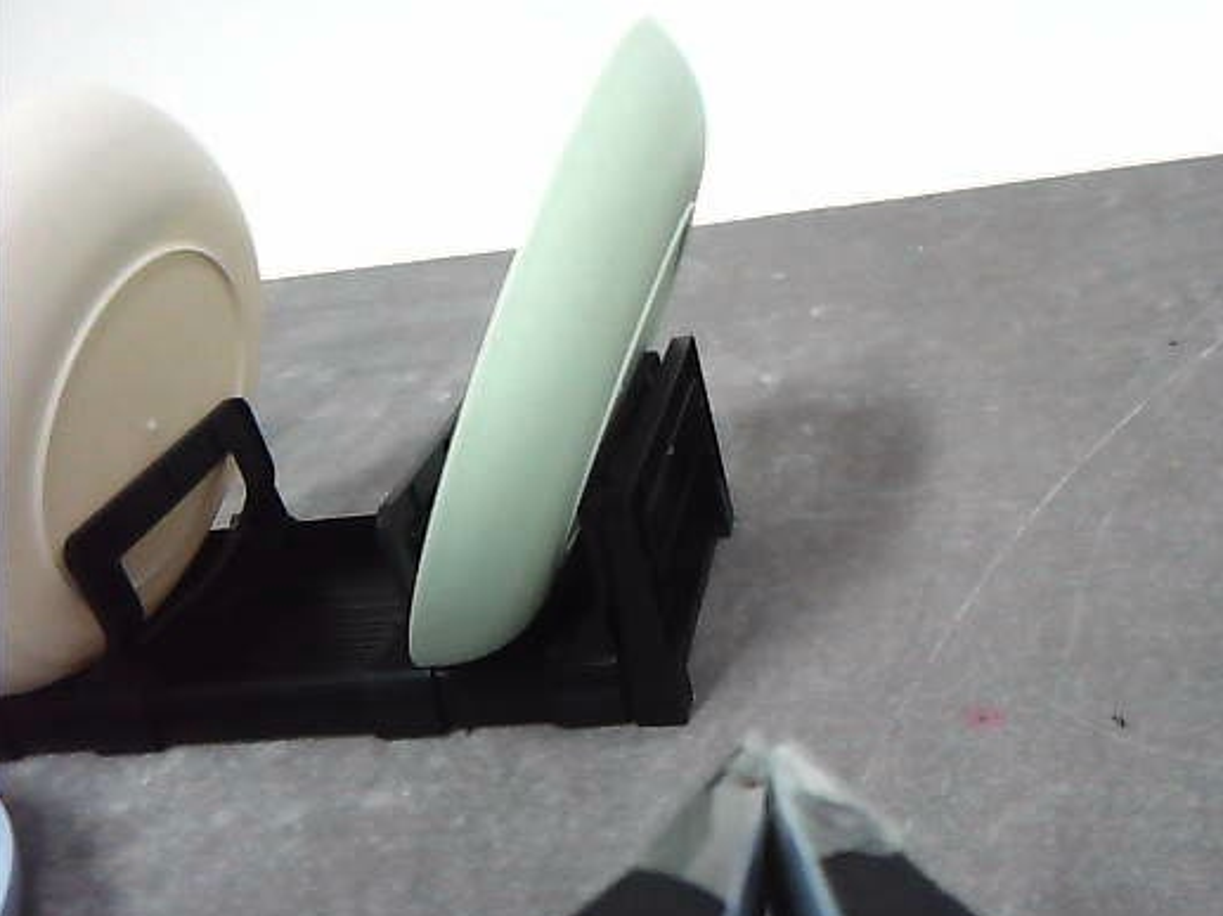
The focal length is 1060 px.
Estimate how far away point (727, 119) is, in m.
0.722
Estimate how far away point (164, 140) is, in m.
0.325
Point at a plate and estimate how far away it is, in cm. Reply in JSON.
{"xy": [592, 273], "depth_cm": 23.9}
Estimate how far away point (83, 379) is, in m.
0.303
